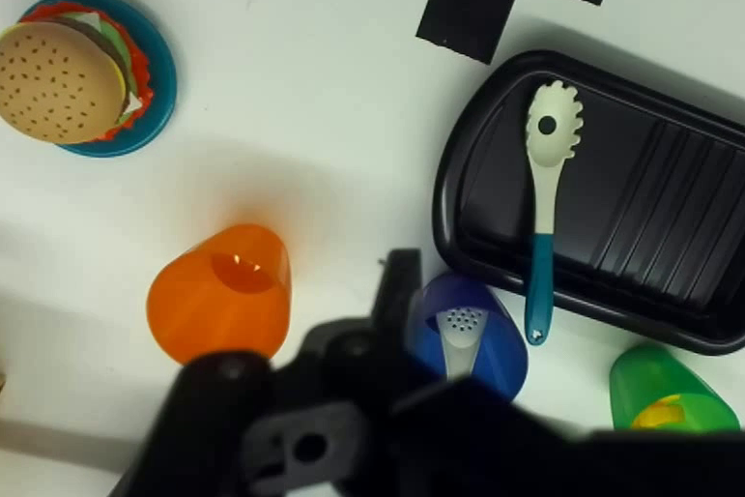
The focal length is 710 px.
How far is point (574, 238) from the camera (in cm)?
48.3
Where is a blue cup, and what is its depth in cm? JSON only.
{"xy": [500, 351], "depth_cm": 42.9}
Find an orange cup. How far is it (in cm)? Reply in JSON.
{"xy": [209, 306], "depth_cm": 45.1}
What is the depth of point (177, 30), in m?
0.43
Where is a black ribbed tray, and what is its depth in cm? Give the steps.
Position in the image: (673, 211)
Endpoints: (585, 314), (671, 99)
Size in the image = √((671 − 585)² + (314 − 99)²) = 232 px
Physical size ≈ 15.0 cm
Depth = focal length × physical size ÷ size in the image = 710 × 15.0 ÷ 232 = 45.9 cm
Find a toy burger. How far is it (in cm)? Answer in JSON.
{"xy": [53, 83], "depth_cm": 37.8}
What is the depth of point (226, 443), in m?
0.09
